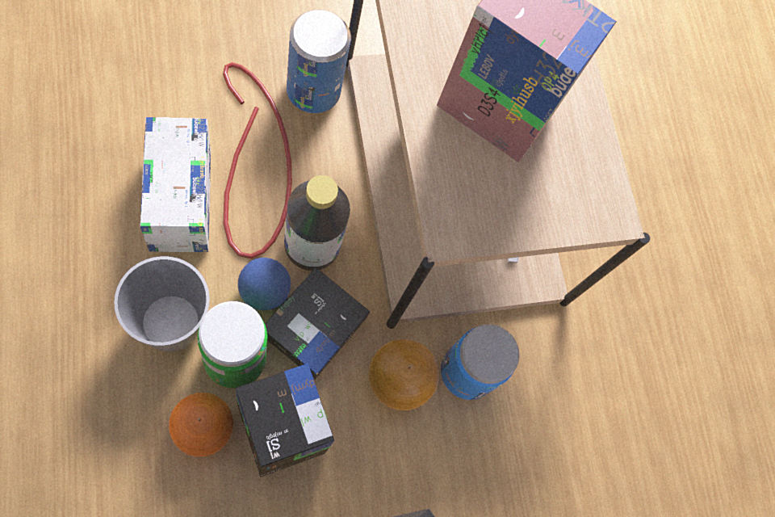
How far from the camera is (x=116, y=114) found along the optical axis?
3.175 feet

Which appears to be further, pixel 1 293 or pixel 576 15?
pixel 1 293

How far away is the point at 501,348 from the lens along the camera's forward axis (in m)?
0.837

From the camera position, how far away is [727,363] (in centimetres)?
97.9

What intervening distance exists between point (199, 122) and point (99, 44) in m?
0.204

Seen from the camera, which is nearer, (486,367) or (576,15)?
(576,15)

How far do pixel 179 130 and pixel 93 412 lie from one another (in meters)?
0.306

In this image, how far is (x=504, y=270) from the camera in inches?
37.74

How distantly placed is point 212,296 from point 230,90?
0.254m

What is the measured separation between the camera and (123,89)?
3.213ft

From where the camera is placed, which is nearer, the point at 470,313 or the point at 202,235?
the point at 202,235

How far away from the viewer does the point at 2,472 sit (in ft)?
2.714

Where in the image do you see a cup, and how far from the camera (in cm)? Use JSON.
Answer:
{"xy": [162, 303], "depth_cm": 90.1}

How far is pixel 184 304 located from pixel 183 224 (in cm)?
9.9

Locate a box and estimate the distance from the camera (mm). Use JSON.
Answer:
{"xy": [521, 66], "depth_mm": 663}

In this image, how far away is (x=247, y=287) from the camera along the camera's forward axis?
2.869 feet

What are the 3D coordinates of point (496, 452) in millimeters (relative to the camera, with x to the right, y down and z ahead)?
(119, 210, 905)

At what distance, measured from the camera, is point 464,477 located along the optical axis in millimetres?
892

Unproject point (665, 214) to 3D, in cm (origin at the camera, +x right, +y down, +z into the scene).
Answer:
(34.3, -5.4, 103.1)
